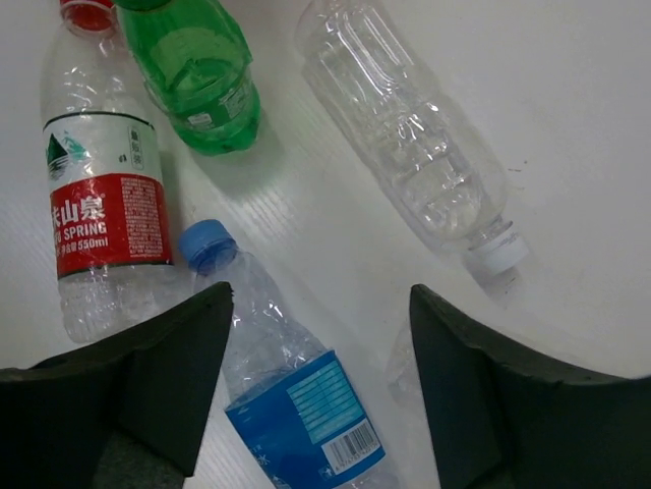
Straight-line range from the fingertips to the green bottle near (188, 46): 0.12 m.
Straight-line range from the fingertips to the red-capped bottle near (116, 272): 0.14 m.
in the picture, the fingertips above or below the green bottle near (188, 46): Below.
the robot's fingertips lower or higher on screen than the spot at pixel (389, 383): Higher.
